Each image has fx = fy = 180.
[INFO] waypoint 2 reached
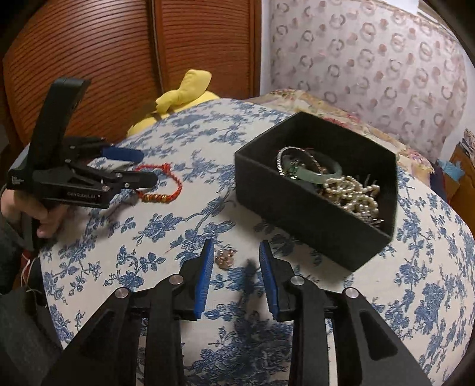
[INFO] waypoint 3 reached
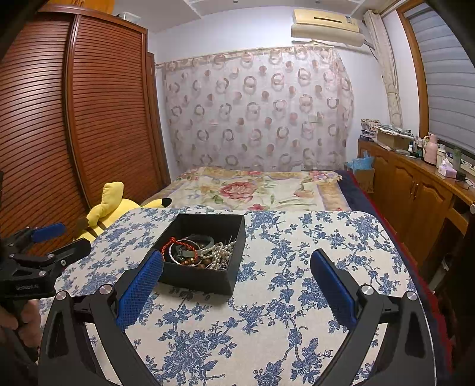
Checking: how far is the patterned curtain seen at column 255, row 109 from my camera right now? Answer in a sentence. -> The depth is 192.7 cm.
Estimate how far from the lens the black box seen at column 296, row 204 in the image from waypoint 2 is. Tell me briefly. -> Roughly 12.3 cm from the viewpoint.
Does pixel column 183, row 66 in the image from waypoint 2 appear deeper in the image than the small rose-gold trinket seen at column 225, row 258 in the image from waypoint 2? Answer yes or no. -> yes
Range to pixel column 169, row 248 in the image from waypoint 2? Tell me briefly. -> Estimated at 14.7 cm.
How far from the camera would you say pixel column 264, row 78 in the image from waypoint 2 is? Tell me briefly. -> Looks like 188.3 cm.
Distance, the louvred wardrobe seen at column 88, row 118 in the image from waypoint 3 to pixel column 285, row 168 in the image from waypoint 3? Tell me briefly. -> Somewhere around 204.8 cm.
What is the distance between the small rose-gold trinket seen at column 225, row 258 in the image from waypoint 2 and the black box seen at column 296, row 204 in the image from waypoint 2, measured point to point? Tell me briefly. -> Best guess: 6.9 cm.
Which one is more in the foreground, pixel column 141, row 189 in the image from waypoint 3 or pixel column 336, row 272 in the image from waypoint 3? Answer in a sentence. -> It's pixel column 336, row 272 in the image from waypoint 3.
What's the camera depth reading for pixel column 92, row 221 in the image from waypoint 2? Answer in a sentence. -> It's roughly 16.5 cm from the lens.
